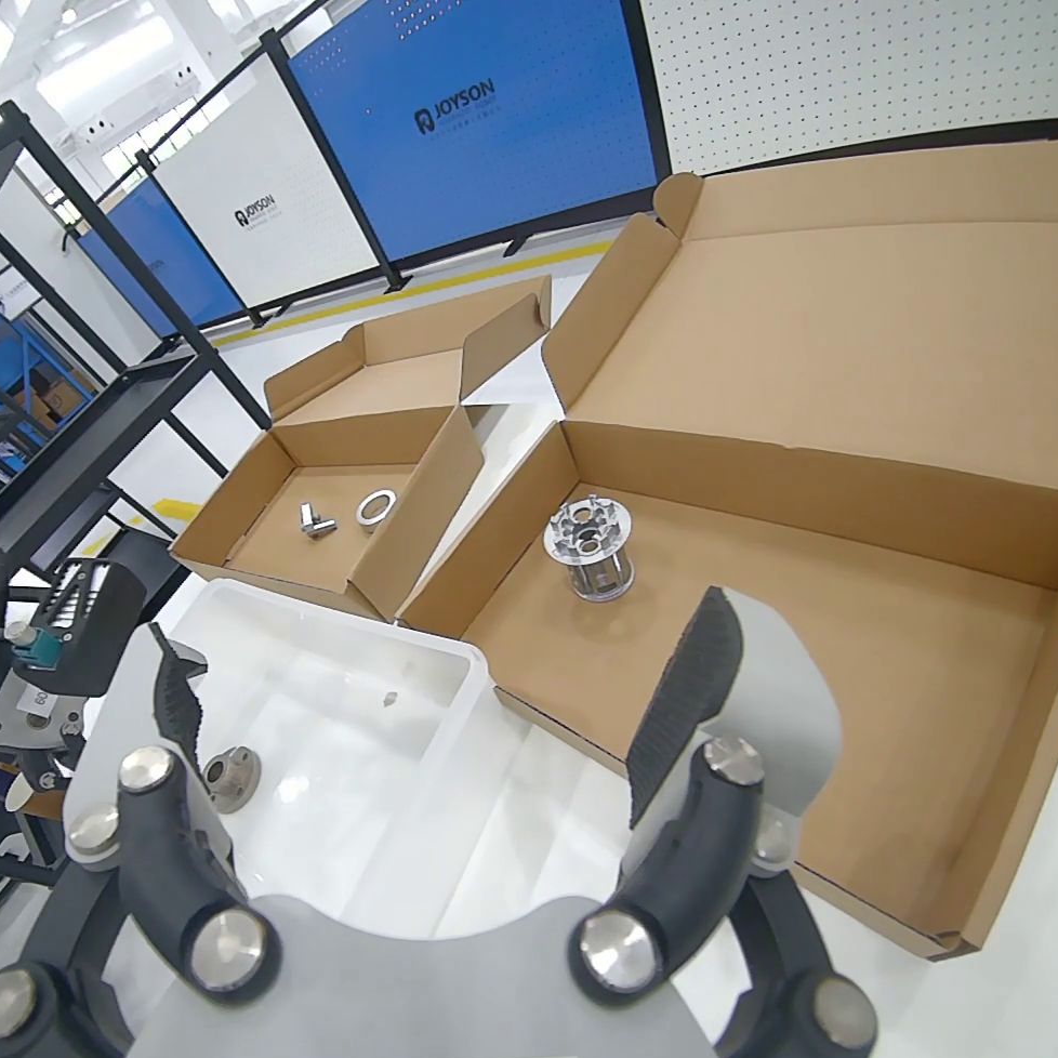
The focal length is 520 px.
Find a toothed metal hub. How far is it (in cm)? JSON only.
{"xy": [585, 537], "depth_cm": 33.2}
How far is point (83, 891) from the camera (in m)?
0.070
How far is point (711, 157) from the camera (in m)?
1.316
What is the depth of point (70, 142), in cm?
292.1
